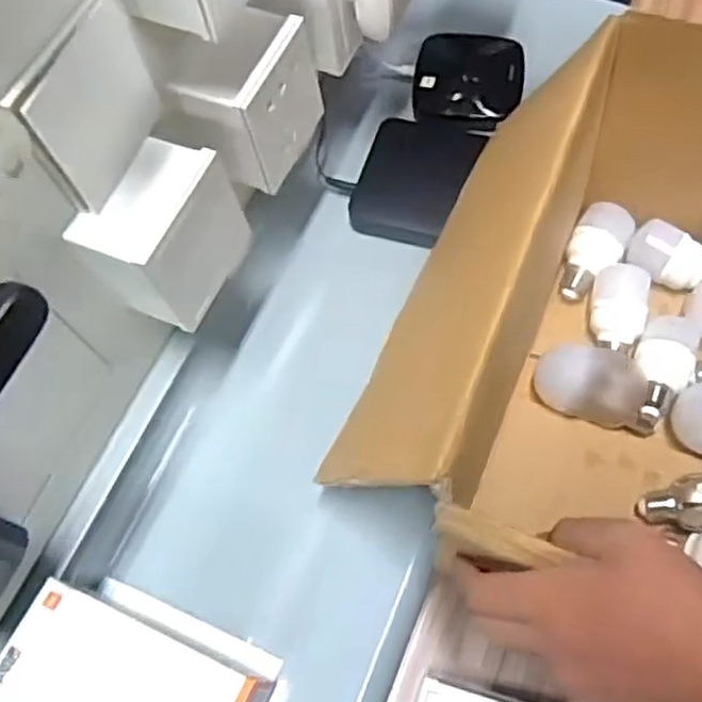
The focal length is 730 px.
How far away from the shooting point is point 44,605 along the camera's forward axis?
1.627 feet

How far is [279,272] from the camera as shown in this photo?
666mm

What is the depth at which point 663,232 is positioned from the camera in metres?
0.64

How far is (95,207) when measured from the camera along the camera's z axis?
0.46 metres

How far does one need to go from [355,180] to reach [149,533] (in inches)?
13.59

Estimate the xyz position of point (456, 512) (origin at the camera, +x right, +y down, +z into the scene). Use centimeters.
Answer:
(5.5, 8.3, 36.9)

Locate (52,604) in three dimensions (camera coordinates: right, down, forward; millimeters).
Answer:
(-188, 164, 496)

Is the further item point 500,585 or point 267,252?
point 267,252

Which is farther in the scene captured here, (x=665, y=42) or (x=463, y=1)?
(x=463, y=1)

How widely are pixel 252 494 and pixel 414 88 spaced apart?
410 millimetres

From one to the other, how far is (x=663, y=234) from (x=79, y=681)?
574 mm

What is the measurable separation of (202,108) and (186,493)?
30.1cm

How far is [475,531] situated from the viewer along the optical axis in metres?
0.37

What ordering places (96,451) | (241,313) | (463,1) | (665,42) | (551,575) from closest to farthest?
(551,575) → (665,42) → (96,451) → (241,313) → (463,1)

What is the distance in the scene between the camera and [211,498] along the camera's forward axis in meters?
0.63

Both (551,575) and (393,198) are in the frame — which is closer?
(551,575)

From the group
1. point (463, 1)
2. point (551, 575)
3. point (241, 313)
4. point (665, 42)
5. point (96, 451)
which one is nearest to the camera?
point (551, 575)

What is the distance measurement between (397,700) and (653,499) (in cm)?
27.4

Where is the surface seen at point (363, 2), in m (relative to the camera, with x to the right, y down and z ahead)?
(0.012, -0.250, 0.535)

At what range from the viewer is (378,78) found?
2.412 feet

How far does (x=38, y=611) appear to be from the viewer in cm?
49.9

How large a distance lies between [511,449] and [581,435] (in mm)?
63

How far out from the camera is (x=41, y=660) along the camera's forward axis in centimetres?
48.4
